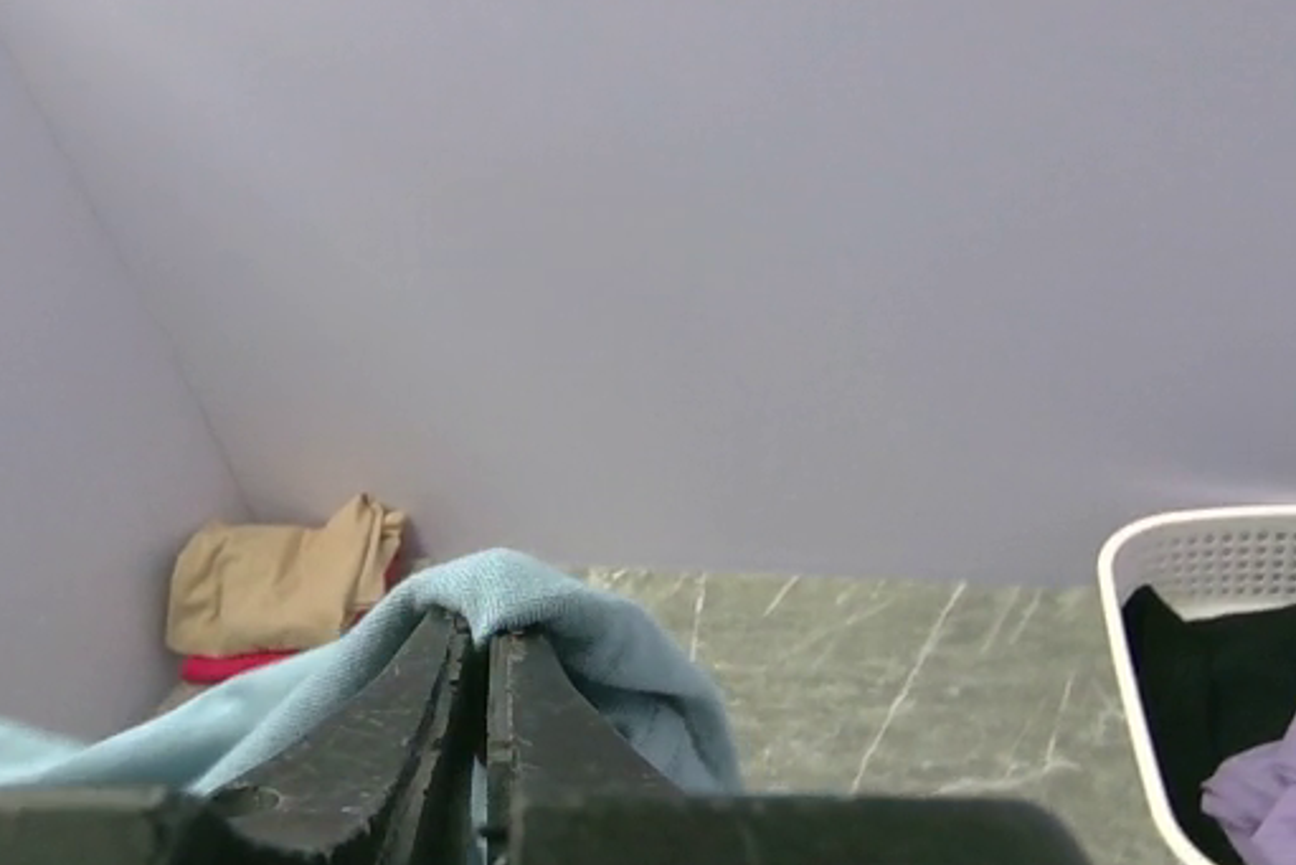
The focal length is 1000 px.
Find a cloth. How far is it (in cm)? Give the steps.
Location: (252, 587)
Edges: (172, 602), (394, 560)
Size in the image = √((394 − 172)² + (602 − 560)²) = 226 px
Actual size ≈ 25.3 cm
Distance from the camera = focal length × actual size ÷ size in the image = 1000 × 25.3 ÷ 226 = 111.9 cm
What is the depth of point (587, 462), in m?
1.001
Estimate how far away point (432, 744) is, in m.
0.096
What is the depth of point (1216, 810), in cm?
63.5
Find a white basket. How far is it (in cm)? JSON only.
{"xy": [1216, 561], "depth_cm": 77.6}
